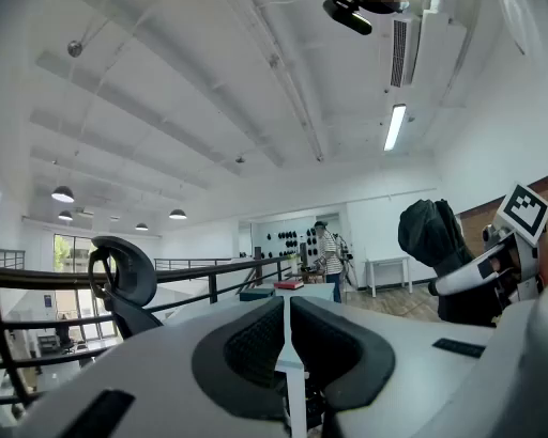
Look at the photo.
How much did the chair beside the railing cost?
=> The price of the chair cannot be determined from the photo.
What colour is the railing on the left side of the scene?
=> The railing is black.
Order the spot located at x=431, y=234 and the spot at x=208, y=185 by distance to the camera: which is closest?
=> The spot located at x=431, y=234 sits closer.
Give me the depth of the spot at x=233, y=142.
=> Looks like 348 centimeters.
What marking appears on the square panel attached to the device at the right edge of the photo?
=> The panel bears a black-and-white blocky pattern resembling a fiducial marker.
